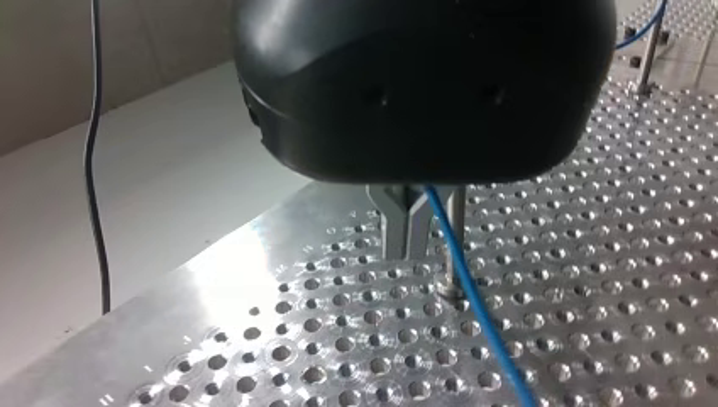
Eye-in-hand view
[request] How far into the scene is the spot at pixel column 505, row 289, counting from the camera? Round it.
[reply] 25 cm
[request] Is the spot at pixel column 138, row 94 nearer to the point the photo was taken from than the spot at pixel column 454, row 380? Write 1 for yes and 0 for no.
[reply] 0
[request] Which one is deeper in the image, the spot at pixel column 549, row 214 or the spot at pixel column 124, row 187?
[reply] The spot at pixel column 124, row 187
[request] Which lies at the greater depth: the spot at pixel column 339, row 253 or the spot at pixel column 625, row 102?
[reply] The spot at pixel column 625, row 102
